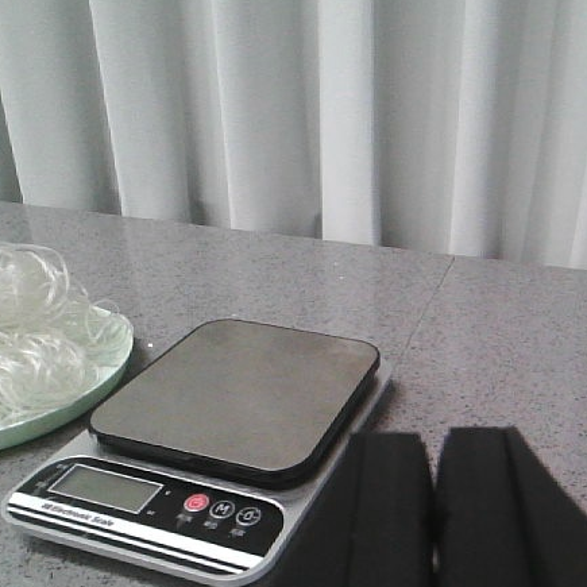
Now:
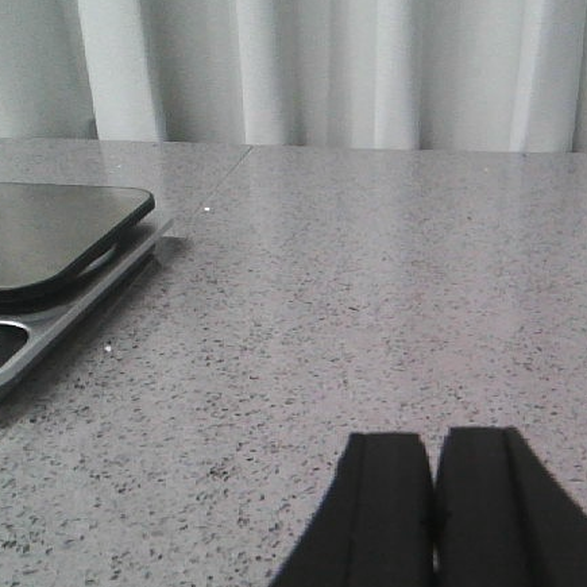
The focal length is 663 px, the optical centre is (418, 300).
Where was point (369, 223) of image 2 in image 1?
[565, 380]
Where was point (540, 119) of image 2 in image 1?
out of view
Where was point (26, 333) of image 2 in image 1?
[281, 515]
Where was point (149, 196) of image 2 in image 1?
[376, 353]
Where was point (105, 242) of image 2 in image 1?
[343, 414]
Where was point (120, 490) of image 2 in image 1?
out of view
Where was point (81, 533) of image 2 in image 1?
out of view
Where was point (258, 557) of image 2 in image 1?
out of view
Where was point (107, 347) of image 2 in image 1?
hidden
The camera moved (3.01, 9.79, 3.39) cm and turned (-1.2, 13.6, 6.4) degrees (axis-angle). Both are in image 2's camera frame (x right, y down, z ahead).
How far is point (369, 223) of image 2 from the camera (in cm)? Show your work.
In image 1: (565, 380)
Lens distortion: small
Without the rotation = (565, 380) rotated by (1.2, -13.6, -6.4) degrees = (412, 356)
Parallax in y = 356 - 223 = 133 px
Pixels from centre = 356 - 300 = 56 px
Depth = (focal length * move down - pixels from centre * move ahead) / parallax = (663 * 9.79 - 56 * 3.39) / 133 = (6490.77 - 189.84) / 133 = 6300.93 / 133 = 47.4 cm
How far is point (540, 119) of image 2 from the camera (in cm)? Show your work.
In image 1: out of view, so can't triangulate
Depth: about 68.1 cm
